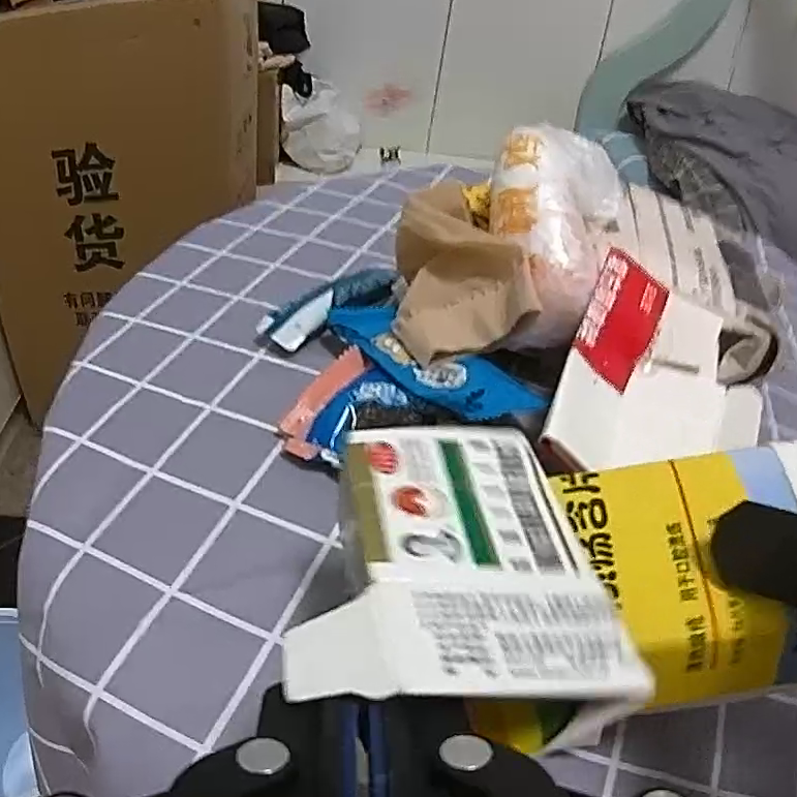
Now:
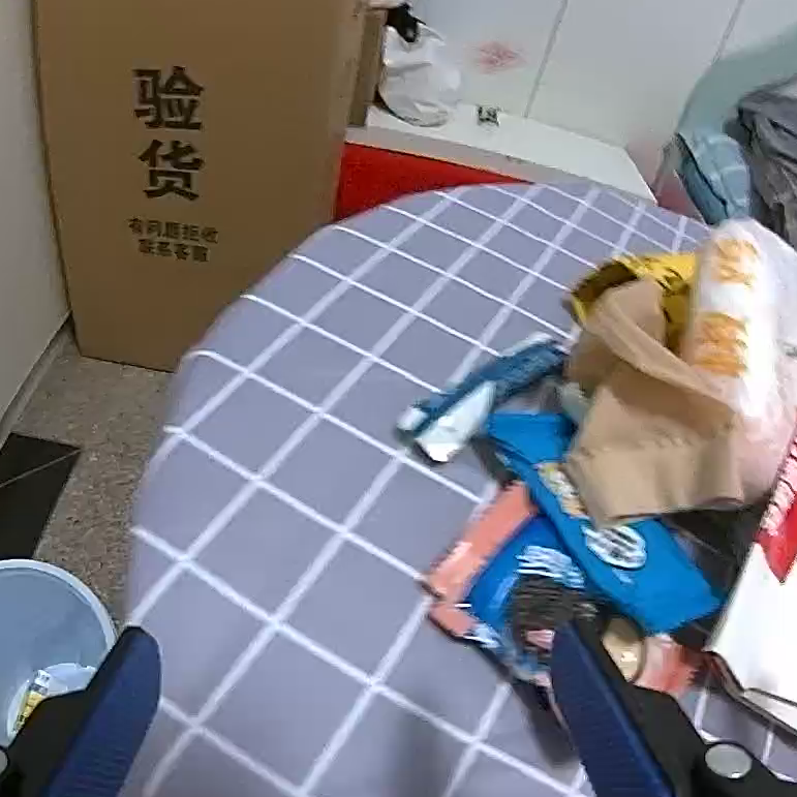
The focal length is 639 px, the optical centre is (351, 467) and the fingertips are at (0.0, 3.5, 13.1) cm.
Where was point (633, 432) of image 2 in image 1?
[449, 294]
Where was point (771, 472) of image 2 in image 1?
[583, 299]
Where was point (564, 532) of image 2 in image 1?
[394, 373]
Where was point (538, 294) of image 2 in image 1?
[385, 240]
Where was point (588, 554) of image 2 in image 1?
[415, 383]
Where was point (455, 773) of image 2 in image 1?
[311, 565]
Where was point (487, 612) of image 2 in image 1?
[329, 439]
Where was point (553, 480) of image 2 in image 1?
[386, 344]
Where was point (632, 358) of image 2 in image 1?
[436, 236]
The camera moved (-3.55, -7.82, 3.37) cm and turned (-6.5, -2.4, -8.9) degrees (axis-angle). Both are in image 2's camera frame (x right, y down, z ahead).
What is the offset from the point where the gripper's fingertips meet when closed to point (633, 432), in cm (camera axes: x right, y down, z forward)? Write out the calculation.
Match in image 1: (449, 294)
Lens distortion: large, but it has little effect on this depth
Corrected for the turn = (449, 294) rotated by (6.5, 2.4, 8.9) degrees = (513, 232)
Shift in y = 232 - 432 = -200 px
Pixels from centre = 232 - 467 = -235 px
Depth = (focal length * move down - pixels from centre * move ahead) / shift = (639 * (-7.82) - (-235) * 3.37) / (-200) = (-4996.98 - (-791.95)) / (-200) = -4205.03 / (-200) = 21.0 cm
Right of the camera ≈ 10.0 cm
Down from the camera ≈ -1.3 cm
Offset = (right, down, depth) - fingertips = (10.0, -1.3, 21.0) - (0.0, 3.5, 13.1) = (10.0, -4.8, 7.9) cm
Between the fingers? no
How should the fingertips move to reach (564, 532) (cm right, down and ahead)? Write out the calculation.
Match in image 1: (394, 373)
Lens distortion: small
Corrected for the turn = (394, 373) rotated by (6.5, 2.4, 8.9) degrees = (442, 307)
Shift in y = 307 - 532 = -225 px
Pixels from centre = 307 - 467 = -160 px
Depth = (focal length * move down - pixels from centre * move ahead) / shift = (639 * (-7.82) - (-160) * 3.37) / (-225) = (-4996.98 - (-539.2)) / (-225) = -4457.78 / (-225) = 19.8 cm
Right of the camera ≈ 6.9 cm
Down from the camera ≈ 2.1 cm
Offset = (right, down, depth) - fingertips = (6.9, 2.1, 19.8) - (0.0, 3.5, 13.1) = (6.9, -1.4, 6.7) cm
Between the fingers? no
